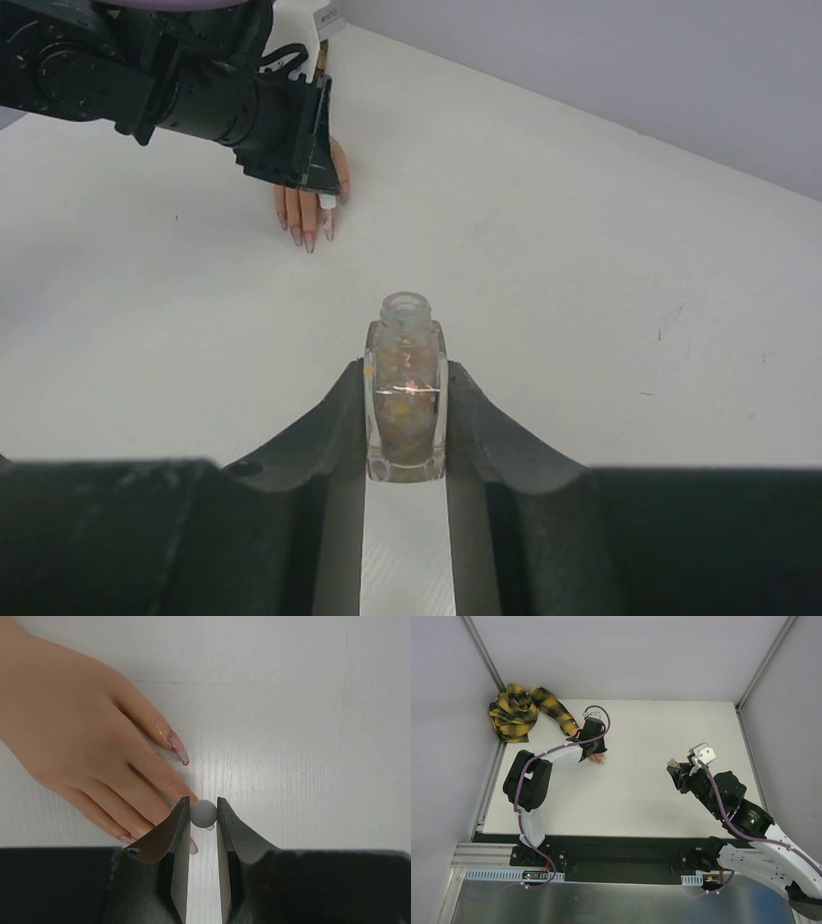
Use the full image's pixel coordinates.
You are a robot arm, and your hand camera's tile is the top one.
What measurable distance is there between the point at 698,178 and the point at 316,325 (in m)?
0.494

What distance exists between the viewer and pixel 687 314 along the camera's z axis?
508 mm

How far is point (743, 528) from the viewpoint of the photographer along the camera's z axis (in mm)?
31

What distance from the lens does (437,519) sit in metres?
0.400

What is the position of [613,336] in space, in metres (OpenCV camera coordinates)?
(0.198, 0.021, 0.493)

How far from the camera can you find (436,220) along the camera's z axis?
56.6cm

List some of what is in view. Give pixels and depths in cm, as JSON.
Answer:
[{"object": "capless polish bottle", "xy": [407, 418], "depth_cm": 12.0}]

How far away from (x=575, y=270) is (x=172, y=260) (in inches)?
16.91

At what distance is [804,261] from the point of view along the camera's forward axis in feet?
1.798

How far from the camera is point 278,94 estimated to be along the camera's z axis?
0.384 m

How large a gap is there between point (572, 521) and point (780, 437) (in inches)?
20.61

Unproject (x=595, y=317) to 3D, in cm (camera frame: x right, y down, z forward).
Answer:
(18.4, 0.3, 50.3)

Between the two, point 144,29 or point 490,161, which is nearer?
point 144,29

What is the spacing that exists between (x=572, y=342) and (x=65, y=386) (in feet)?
1.554

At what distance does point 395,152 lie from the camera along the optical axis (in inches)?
24.46

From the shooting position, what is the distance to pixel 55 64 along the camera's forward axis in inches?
10.51

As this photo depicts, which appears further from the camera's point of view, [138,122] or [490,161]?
[490,161]

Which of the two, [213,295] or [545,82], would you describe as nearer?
[213,295]
